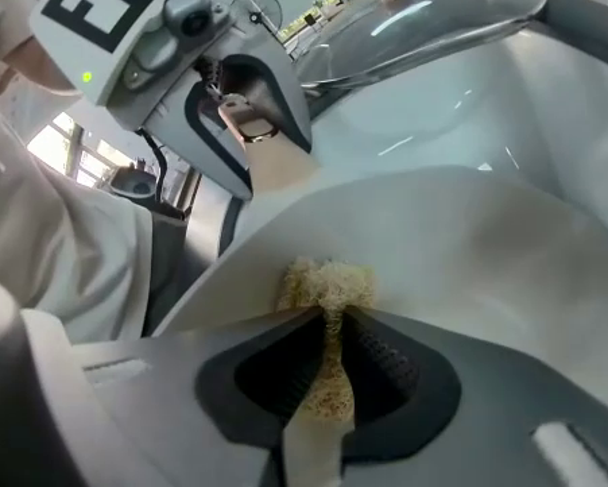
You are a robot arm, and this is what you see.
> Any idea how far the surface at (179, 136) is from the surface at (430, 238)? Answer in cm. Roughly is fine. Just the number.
19
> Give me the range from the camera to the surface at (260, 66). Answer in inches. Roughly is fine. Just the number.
4
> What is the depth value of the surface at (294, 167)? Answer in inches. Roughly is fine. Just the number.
5
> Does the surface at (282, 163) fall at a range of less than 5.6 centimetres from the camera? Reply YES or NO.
NO.
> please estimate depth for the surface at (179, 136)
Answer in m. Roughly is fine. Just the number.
0.11
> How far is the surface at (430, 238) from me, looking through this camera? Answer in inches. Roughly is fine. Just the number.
6
